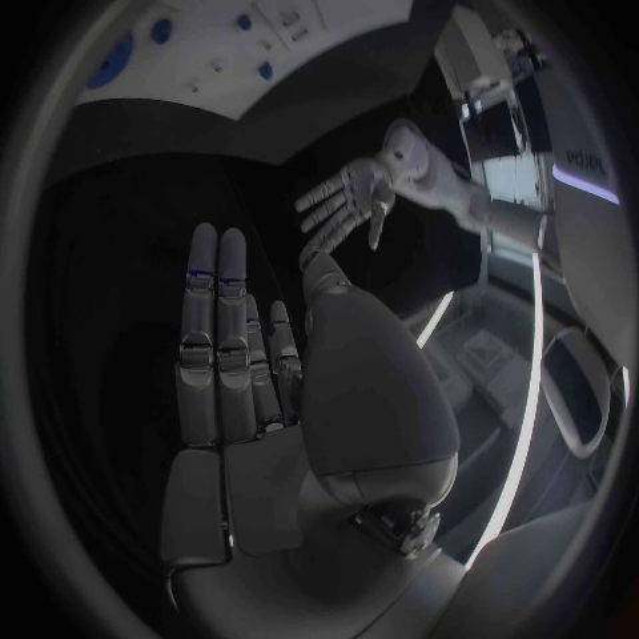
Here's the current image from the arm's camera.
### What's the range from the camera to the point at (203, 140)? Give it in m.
around 0.227 m

